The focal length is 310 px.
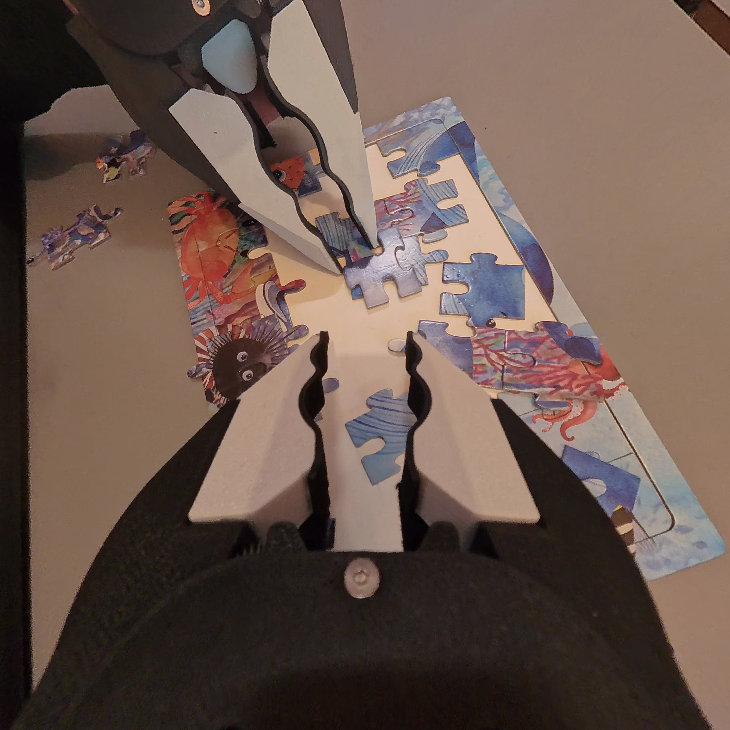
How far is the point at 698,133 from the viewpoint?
0.189 metres

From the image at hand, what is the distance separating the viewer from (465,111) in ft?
0.706

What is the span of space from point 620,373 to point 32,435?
0.341 m

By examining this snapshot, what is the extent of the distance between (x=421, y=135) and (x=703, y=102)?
17.6 cm

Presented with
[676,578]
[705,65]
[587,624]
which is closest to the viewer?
[587,624]

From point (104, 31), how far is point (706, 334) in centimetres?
29.2

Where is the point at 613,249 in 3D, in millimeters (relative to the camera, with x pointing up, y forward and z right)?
(67, 177, 143)

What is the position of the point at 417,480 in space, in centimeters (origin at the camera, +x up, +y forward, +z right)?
(-2.6, 7.1, 1.2)

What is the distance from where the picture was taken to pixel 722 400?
151mm

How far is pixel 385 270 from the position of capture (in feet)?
0.625

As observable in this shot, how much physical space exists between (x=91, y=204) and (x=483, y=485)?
12.66 inches

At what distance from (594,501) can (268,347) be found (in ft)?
0.543

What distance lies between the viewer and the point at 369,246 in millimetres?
189

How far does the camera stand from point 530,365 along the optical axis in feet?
0.544

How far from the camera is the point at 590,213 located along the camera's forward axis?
0.604ft

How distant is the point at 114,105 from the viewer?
25.8 centimetres

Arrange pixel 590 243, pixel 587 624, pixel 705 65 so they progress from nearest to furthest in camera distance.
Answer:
pixel 587 624 < pixel 590 243 < pixel 705 65

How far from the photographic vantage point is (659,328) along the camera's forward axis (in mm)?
163

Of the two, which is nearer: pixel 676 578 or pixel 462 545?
pixel 462 545

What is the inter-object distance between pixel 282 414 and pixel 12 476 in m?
0.207

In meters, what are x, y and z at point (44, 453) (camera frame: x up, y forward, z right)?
(-0.053, 0.186, -0.192)

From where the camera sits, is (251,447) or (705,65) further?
(705,65)

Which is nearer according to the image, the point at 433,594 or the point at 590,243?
the point at 433,594
